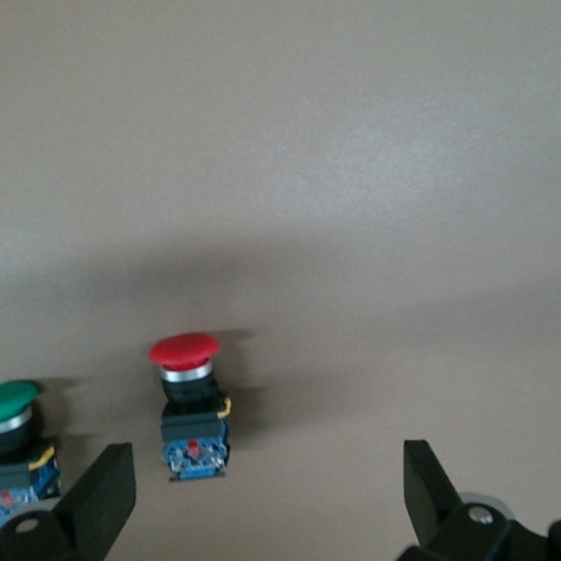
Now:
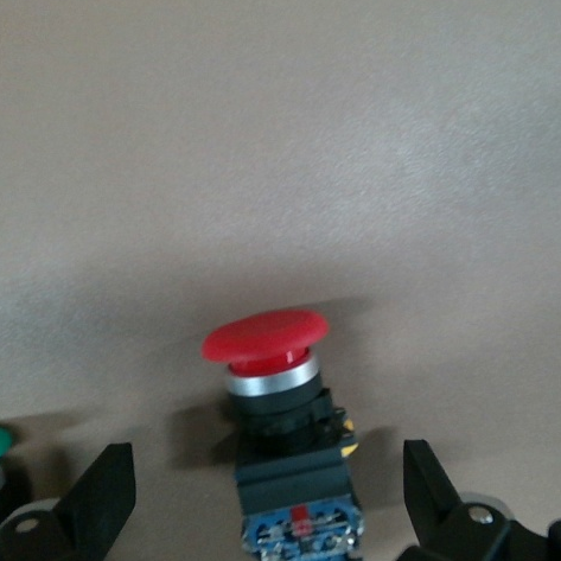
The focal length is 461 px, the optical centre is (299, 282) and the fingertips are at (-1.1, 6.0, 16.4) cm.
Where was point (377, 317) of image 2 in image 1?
[254, 342]
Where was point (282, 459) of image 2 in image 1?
[186, 415]
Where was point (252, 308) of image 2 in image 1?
[181, 330]
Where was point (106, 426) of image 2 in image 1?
[92, 388]
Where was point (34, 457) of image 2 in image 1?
[49, 401]
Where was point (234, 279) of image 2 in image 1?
[172, 312]
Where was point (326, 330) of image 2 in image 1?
[220, 348]
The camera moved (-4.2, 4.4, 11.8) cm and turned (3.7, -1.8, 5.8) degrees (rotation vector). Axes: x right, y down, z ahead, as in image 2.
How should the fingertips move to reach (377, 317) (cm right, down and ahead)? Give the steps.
Match in image 1: (254, 342)
Lens distortion: small
Corrected for the turn = (254, 342) rotated by (-3.7, 1.8, -5.8) degrees = (276, 376)
Shift in x = 276 - 377 = -101 px
Pixels from centre = 276 - 299 = -23 px
Depth = (focal length * move right - pixels from centre * move ahead) / shift = (461 * (-4.2) - (-23) * 11.8) / (-101) = (-1936.2 - (-271.4)) / (-101) = -1664.8 / (-101) = 16.5 cm
Right of the camera = (x - centre x) * depth / focal length = (377 - 299) * 16.5 / 461 = 2.8 cm
Down from the camera = (y - centre y) * depth / focal length = (317 - 282) * 16.5 / 461 = 1.3 cm
Offset = (right, down, depth) - fingertips = (2.8, 1.3, 16.5) - (-1.1, 6.0, 16.4) = (3.9, -4.7, 0.1) cm
Between the fingers? no
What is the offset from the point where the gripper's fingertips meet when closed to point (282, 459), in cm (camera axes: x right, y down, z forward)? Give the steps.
Match in image 1: (186, 415)
Lens distortion: small
Corrected for the turn = (186, 415) rotated by (-3.7, 1.8, -5.8) degrees = (215, 457)
Shift in x = 215 - 282 = -67 px
Pixels from centre = 215 - 299 = -84 px
Depth = (focal length * move right - pixels from centre * move ahead) / shift = (461 * (-4.2) - (-84) * 11.8) / (-67) = (-1936.2 - (-991.2)) / (-67) = -945 / (-67) = 14.1 cm
Right of the camera = (x - centre x) * depth / focal length = (282 - 299) * 14.1 / 461 = -0.5 cm
Down from the camera = (y - centre y) * depth / focal length = (459 - 282) * 14.1 / 461 = 5.4 cm
Offset = (right, down, depth) - fingertips = (-0.5, 5.4, 14.1) - (-1.1, 6.0, 16.4) = (0.6, -0.6, -2.3) cm
Between the fingers? yes
